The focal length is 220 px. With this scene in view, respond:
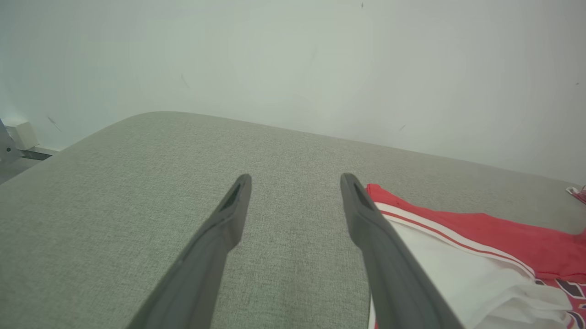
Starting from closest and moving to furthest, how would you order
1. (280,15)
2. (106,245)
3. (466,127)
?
(106,245), (280,15), (466,127)

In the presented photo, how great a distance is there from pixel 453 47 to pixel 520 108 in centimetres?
25.3

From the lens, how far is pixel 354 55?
51.5 centimetres

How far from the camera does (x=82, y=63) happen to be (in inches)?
22.12

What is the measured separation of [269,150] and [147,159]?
167 millimetres

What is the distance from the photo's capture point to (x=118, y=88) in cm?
59.1

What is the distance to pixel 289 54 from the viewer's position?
525mm

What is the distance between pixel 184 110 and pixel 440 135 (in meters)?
0.706

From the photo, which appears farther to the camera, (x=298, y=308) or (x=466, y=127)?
(x=466, y=127)

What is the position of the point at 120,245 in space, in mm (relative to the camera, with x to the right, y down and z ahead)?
(-149, 61, 186)

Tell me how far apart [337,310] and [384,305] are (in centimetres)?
12.4

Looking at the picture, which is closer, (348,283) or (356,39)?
(348,283)

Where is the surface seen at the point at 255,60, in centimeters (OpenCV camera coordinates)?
(-9.3, -27.9, 53.6)

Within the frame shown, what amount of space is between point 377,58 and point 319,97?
16.0 centimetres

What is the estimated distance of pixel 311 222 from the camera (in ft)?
0.754

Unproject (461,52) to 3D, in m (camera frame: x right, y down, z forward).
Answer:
(0.387, -0.280, 0.492)

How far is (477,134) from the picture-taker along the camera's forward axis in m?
0.583

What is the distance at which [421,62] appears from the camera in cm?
51.0

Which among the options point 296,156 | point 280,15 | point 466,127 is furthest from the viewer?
point 466,127

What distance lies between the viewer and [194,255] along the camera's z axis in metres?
0.066

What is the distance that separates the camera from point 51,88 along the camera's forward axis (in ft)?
1.976

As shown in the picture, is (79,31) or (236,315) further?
(79,31)

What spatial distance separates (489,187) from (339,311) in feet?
1.136
